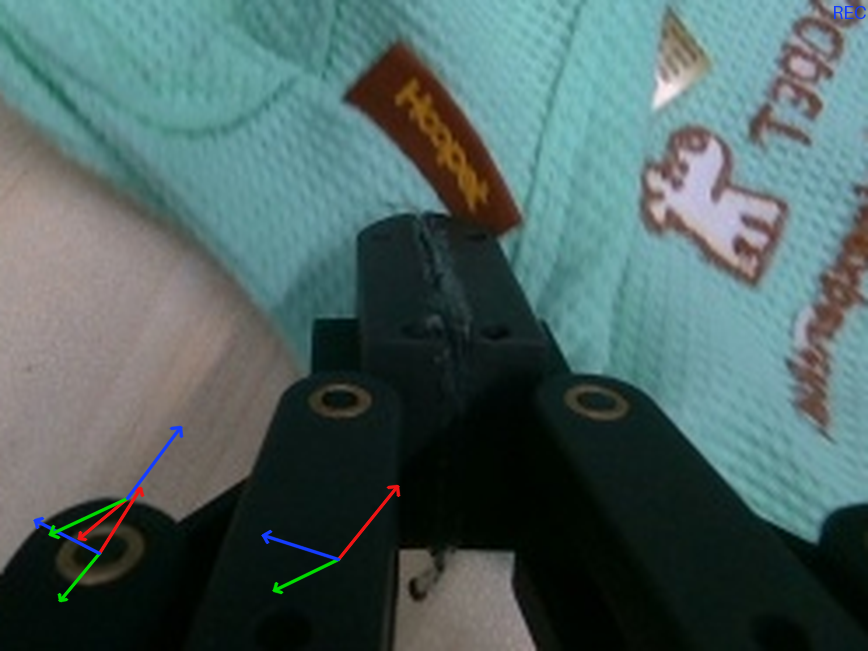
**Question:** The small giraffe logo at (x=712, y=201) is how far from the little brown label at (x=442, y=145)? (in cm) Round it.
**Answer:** approximately 4 cm

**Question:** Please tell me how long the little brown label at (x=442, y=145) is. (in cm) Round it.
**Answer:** approximately 3 cm

